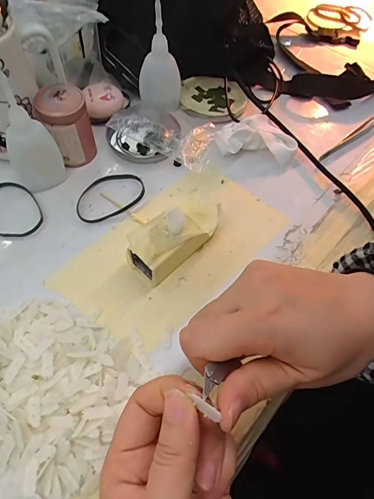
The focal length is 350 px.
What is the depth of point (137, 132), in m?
0.369
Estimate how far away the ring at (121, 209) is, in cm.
34.2
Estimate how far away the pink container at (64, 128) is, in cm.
34.4
